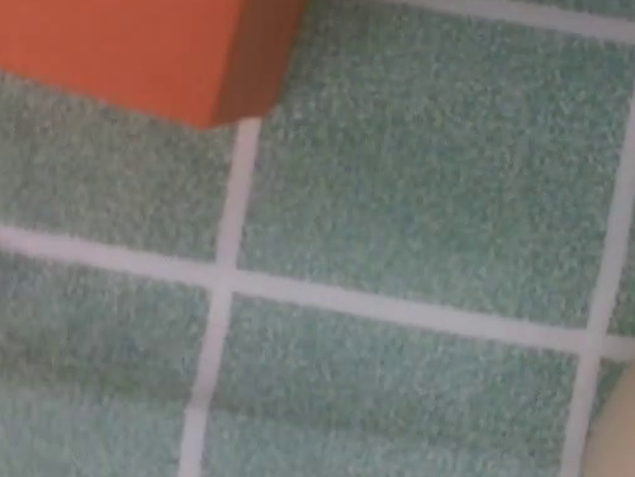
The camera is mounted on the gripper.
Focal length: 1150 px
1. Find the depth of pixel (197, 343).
About 5.9 inches.
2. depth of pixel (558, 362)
About 5.5 inches.
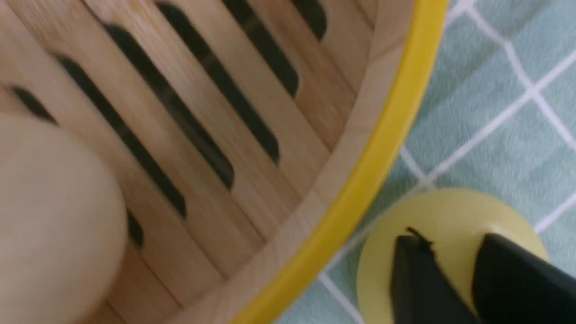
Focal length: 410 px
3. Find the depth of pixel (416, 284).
About 3.6 inches.
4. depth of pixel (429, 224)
About 4.8 inches.
